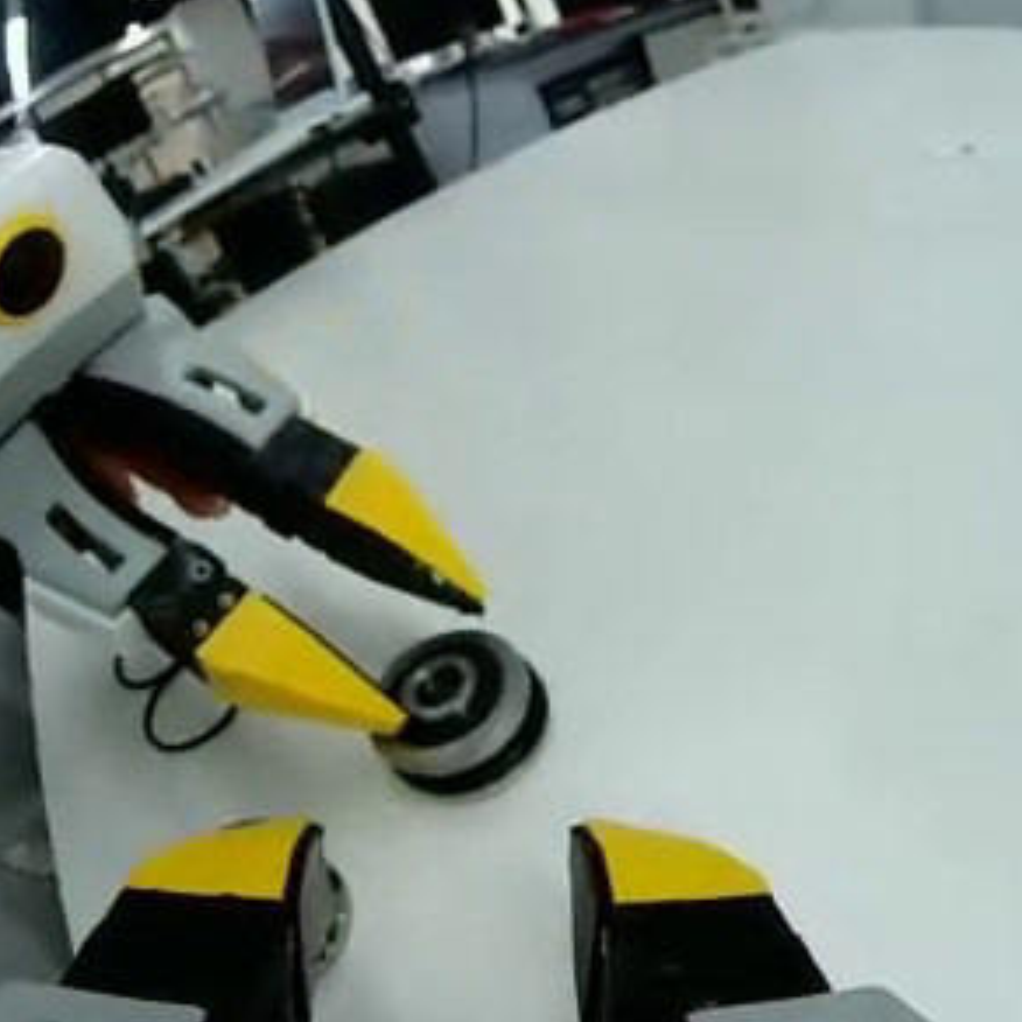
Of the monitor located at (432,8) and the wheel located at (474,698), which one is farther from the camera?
The farther one is the monitor.
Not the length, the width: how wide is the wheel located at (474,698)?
About 4 centimeters.
